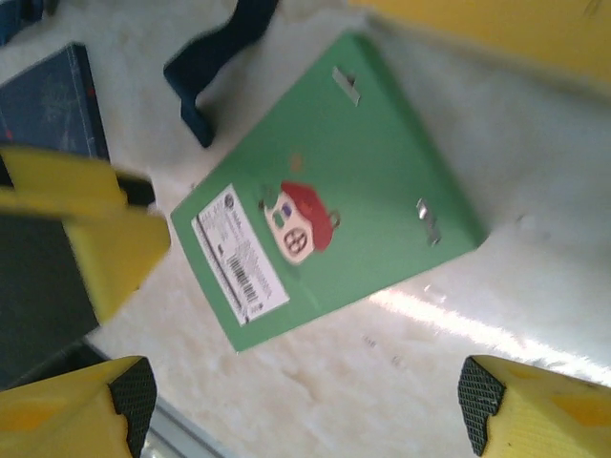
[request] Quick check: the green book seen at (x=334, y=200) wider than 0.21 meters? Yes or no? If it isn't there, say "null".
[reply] no
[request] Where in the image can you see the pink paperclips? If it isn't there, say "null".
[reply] null
